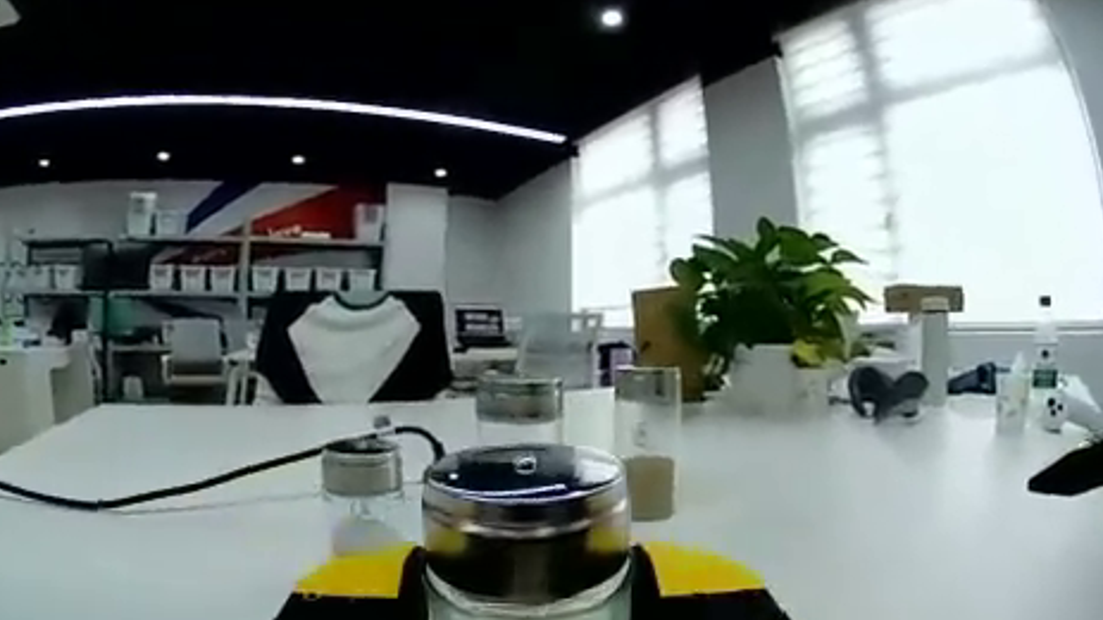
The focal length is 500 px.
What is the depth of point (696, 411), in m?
0.916
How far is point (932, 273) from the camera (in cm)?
172.1
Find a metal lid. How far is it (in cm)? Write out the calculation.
Pixel: (503, 397)
Endpoints: (477, 397), (561, 397)
Apparent span = 561 - 477 = 84 px
Real span ~ 5.1 cm
Depth = focal length * real span / apparent span = 500 * 5.1 / 84 = 30.4 cm
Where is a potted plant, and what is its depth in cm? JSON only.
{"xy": [768, 308], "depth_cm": 82.2}
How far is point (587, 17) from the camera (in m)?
2.849
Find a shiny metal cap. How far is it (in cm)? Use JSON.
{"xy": [525, 523], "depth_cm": 9.1}
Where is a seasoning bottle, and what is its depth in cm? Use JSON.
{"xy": [646, 401], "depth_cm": 37.7}
